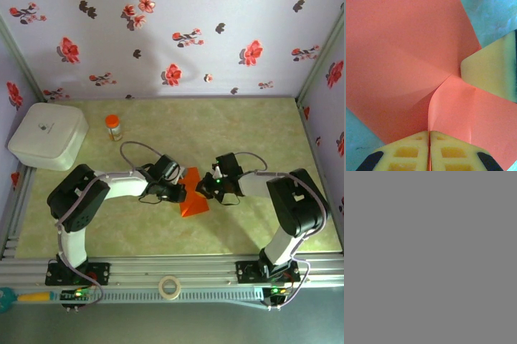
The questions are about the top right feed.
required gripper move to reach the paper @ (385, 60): left by 25 millimeters, up by 47 millimeters, forward by 4 millimeters
